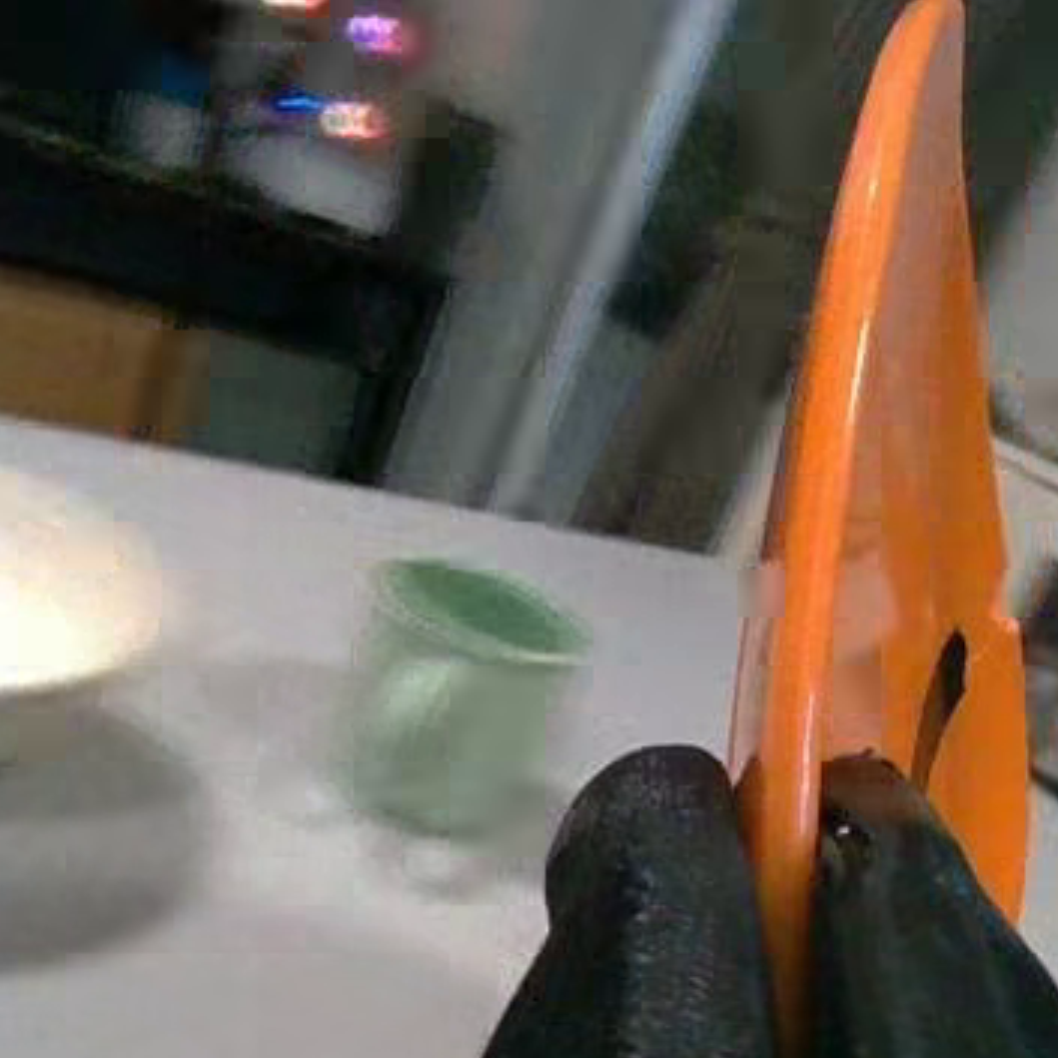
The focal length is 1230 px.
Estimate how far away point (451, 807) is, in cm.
47.0
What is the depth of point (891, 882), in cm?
7.1
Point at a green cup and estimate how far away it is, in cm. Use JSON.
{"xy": [451, 693], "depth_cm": 44.0}
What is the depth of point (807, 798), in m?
0.077
